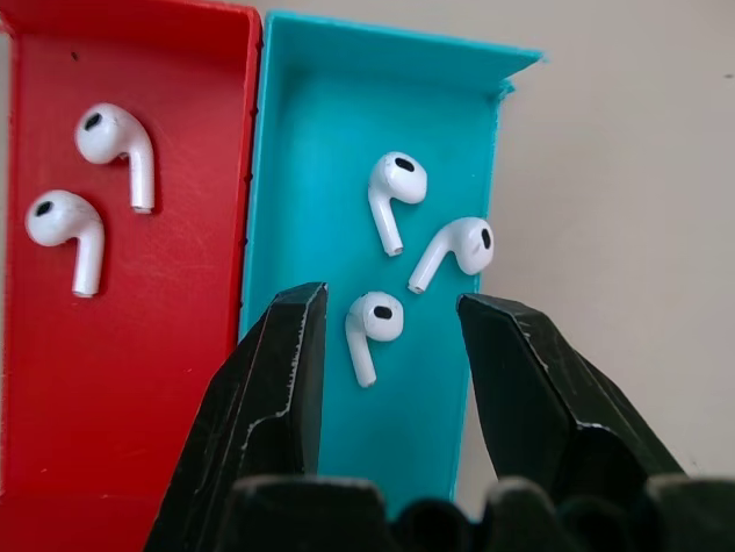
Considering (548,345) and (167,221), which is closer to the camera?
(548,345)

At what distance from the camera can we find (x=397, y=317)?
150mm

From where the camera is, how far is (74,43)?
0.446ft

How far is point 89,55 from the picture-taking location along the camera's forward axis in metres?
0.137

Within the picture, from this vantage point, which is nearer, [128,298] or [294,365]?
[294,365]

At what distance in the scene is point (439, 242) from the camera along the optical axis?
5.99 inches

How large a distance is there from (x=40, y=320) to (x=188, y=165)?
0.070 metres

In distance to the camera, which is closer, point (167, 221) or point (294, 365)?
point (294, 365)

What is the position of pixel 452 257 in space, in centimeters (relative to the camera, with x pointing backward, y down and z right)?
(-15.7, -0.6, 2.9)

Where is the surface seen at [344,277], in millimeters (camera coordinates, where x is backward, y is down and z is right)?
(-154, 0, -8)

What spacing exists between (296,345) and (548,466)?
0.040 metres

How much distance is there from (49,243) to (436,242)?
0.388 feet

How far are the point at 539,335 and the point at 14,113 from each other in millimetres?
157

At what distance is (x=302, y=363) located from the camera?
0.220ft

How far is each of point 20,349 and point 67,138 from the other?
70 millimetres

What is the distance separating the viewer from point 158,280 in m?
0.145

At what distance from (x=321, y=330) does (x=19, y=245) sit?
11.6cm

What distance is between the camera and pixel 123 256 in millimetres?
144

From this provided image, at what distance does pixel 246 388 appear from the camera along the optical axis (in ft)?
0.208

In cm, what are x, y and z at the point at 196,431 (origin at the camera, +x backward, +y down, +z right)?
(-6.0, 2.1, -2.2)

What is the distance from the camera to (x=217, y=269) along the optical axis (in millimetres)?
148
